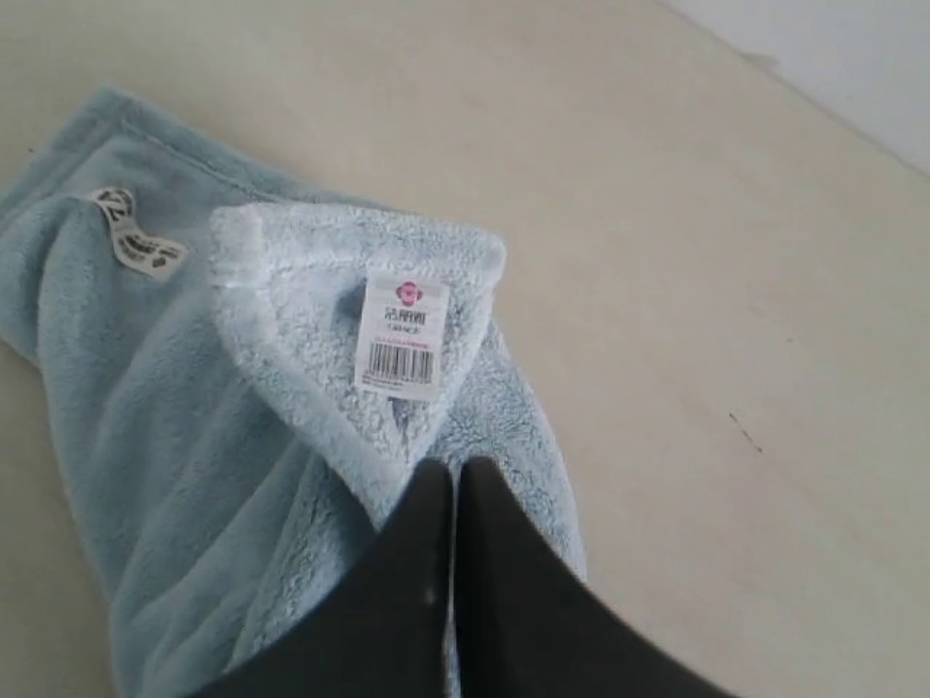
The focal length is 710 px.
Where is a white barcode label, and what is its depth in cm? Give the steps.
Location: (400, 339)
Opposite edges: (394, 397), (408, 274)
Apparent size = √((408 − 394)² + (397 − 274)²) = 124 px
True size ≈ 4.5 cm
Distance = focal length × true size ÷ apparent size = 710 × 4.5 ÷ 124 = 25.8 cm
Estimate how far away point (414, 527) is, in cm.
9.2
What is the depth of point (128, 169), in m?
0.340
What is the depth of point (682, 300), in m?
0.371
